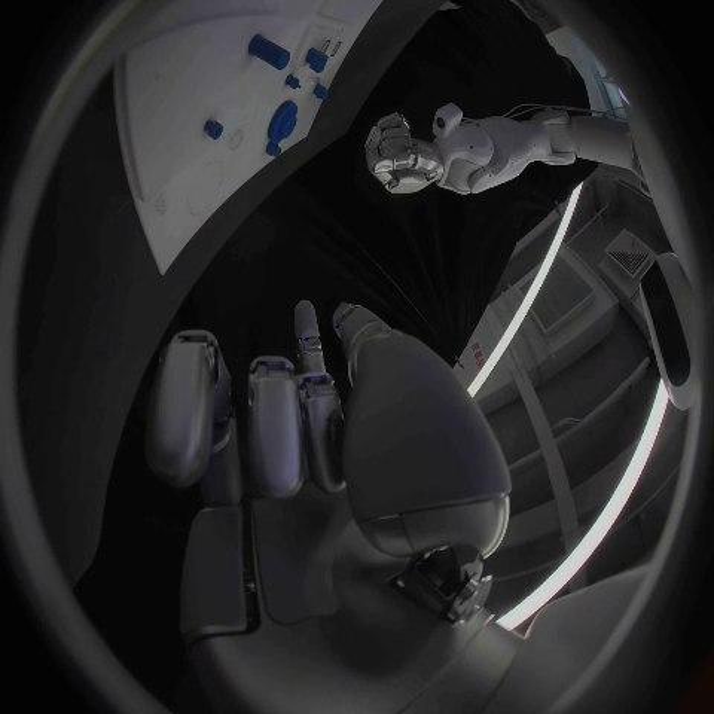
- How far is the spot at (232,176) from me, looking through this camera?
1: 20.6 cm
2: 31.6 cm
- 1
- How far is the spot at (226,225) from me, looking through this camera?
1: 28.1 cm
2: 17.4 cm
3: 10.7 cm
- 1
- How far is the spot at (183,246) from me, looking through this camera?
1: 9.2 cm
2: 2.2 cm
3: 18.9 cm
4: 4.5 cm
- 3
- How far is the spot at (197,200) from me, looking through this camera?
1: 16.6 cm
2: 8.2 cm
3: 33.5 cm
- 1
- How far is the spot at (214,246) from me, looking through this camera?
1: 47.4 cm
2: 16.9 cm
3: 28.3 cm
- 3
